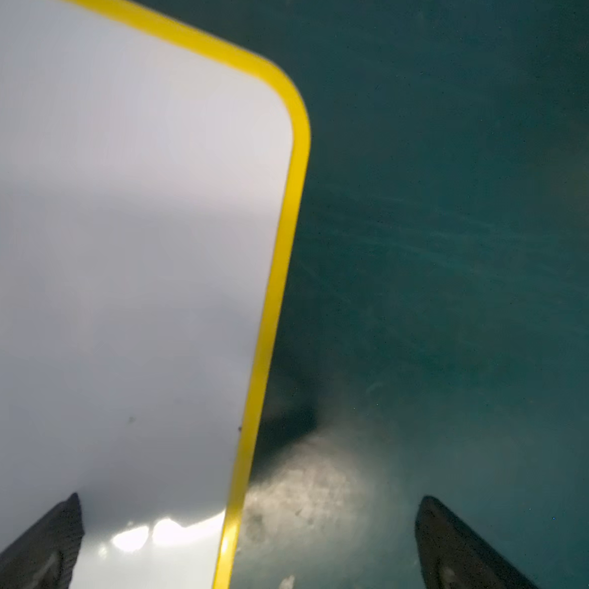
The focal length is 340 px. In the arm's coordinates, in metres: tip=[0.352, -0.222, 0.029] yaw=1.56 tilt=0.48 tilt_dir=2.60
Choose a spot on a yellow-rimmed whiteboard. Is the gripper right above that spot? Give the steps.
Yellow-rimmed whiteboard: pixel (32, 247)
Where the gripper would land: (236, 469)
Error right in the picture ≈ -0.057 m
Error up in the picture ≈ 0.066 m
Picture right, in the arm's axes = (cos(yaw), sin(yaw)) = (cos(1.56), sin(1.56)) = (0.011, 1.000)
Picture up, in the arm's axes = (-sin(yaw), cos(yaw)) = (-1.000, 0.011)
Move = error right * picture right + error up * picture up = -0.057 * (0.011, 1.000) + 0.066 * (-1.000, 0.011) = (-0.067, -0.056) m
Target = tip + move = (0.352, -0.222) + (-0.067, -0.056) = (0.285, -0.278) m
Length of the move = sqrt((-0.067)^2 + (-0.056)^2) = 0.087 m
Lined up (within 0.02 m)? 0.087 >= 0.02, so no
